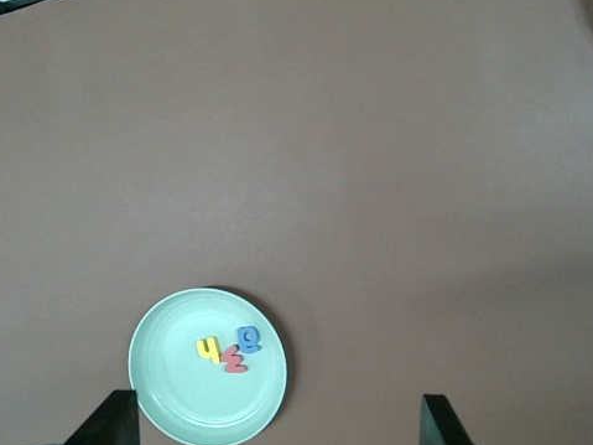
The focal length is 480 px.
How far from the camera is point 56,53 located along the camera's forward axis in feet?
2.056

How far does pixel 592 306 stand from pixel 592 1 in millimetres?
344

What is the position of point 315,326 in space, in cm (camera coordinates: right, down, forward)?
(2.3, 12.8, 58.5)

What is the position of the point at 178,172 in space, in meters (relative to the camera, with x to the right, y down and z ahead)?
(-0.146, -0.062, 0.606)

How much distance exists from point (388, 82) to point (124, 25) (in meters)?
0.337

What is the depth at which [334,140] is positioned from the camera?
577 millimetres

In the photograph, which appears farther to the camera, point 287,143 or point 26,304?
point 26,304

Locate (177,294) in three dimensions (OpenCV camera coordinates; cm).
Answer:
(-14.3, 8.7, 58.0)

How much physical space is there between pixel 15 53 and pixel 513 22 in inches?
24.35

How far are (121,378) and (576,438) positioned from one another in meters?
0.565

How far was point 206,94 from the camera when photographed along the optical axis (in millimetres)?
598

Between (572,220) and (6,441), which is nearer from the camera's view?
(572,220)

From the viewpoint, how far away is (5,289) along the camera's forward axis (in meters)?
0.645

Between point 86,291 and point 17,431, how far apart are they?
0.723 ft

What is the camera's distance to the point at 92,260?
62.6 cm

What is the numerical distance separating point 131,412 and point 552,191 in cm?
53.4

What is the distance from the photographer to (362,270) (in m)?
0.575

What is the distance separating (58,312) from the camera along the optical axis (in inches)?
24.98

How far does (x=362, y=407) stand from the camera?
57.9 centimetres

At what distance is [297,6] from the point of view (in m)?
0.580
